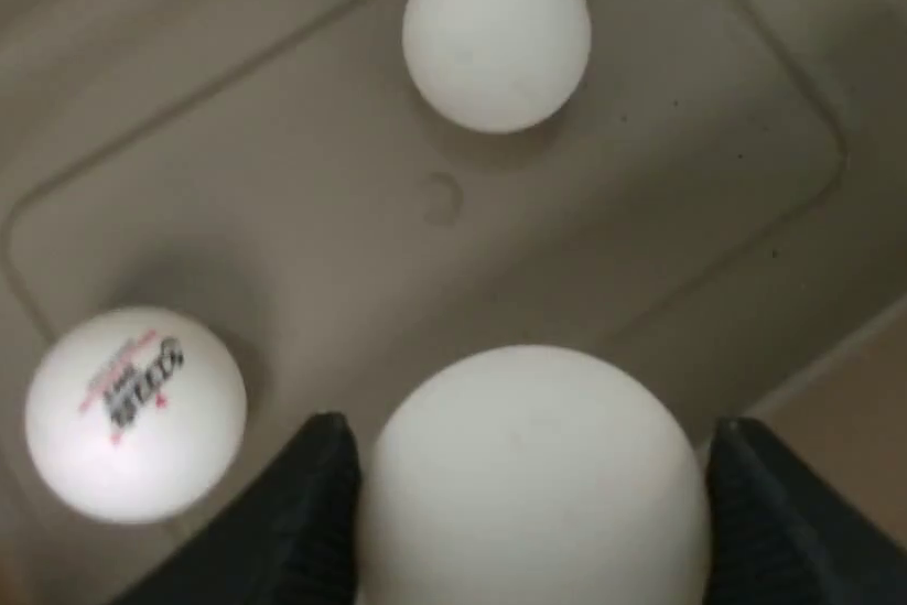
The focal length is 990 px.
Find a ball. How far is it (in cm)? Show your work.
Position in the image: (138, 400)
Edges: (136, 309), (136, 522)
Size in the image = 522 − 309 = 213 px
Physical size ≈ 3.9 cm
Distance from the camera = focal length × physical size ÷ size in the image = 990 × 3.9 ÷ 213 = 18.1 cm
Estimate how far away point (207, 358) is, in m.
0.19
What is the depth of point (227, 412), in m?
0.19
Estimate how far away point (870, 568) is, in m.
0.08
